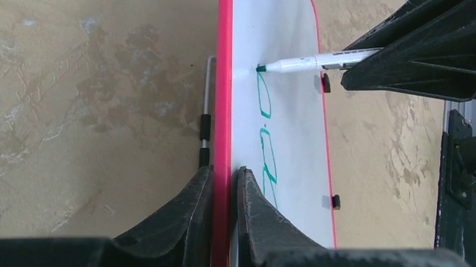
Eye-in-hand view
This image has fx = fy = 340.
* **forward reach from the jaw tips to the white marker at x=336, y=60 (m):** 0.08
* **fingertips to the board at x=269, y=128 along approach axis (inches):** 2
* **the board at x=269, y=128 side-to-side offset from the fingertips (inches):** right by 1
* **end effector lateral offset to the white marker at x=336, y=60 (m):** right by 0.06
